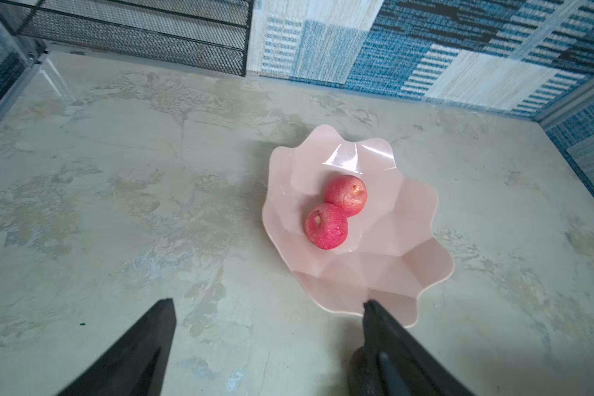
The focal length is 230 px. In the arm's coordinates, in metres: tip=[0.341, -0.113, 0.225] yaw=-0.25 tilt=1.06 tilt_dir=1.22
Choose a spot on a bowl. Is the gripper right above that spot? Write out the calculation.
Bowl: at (389, 260)
Spot straight below the gripper: (232, 335)
Gap right in the picture ≈ 0.205 m
Gap up in the picture ≈ 0.079 m
Picture right, in the arm's axes = (cos(yaw), sin(yaw)) = (cos(-0.25), sin(-0.25)) = (0.969, -0.247)
Picture up, in the arm's axes = (-sin(yaw), cos(yaw)) = (0.247, 0.969)
Move = gap right × picture right + gap up × picture up = 0.205 × (0.969, -0.247) + 0.079 × (0.247, 0.969) = (0.218, 0.026) m
New position = tip + move = (0.341, -0.113) + (0.218, 0.026) = (0.559, -0.087) m
Length of the move = √(0.218² + 0.026²) = 0.220 m
Lined up (within 0.02 m)? 0.220 ≥ 0.02, so no
